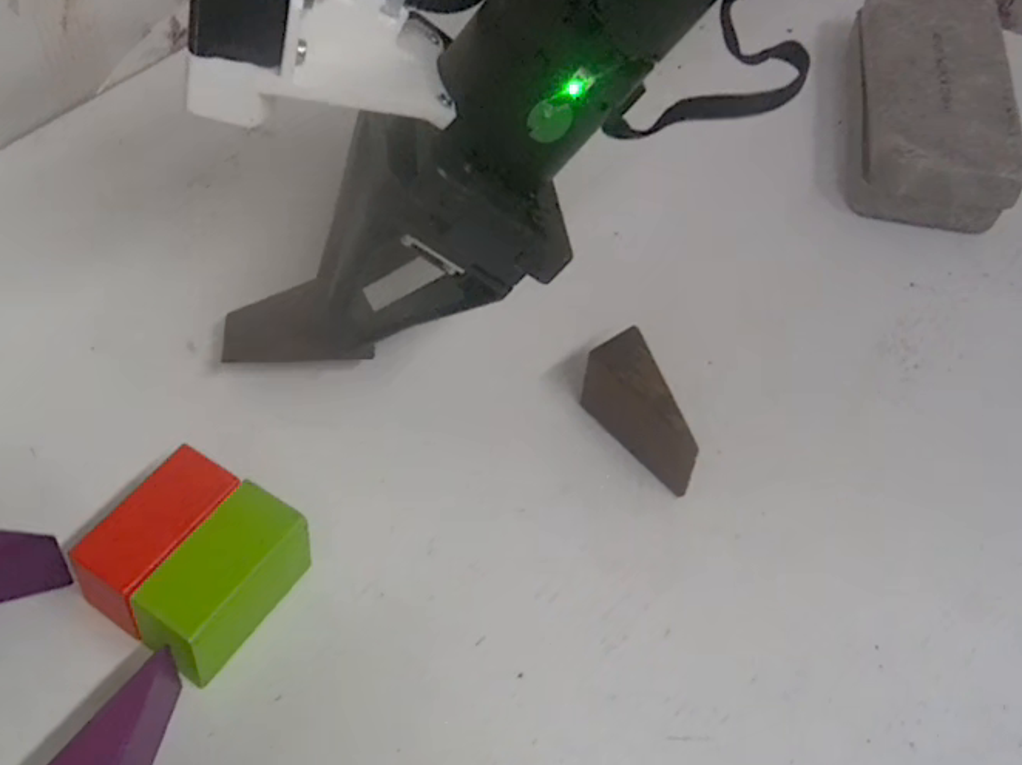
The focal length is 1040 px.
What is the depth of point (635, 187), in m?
0.521
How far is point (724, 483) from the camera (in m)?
0.410
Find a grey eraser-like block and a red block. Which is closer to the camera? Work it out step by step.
Grey eraser-like block: at (940, 170), depth ≈ 47.8 cm
Red block: at (128, 543), depth ≈ 36.2 cm
Depths: 36.2 < 47.8
Closer: red block
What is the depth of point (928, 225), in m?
0.497
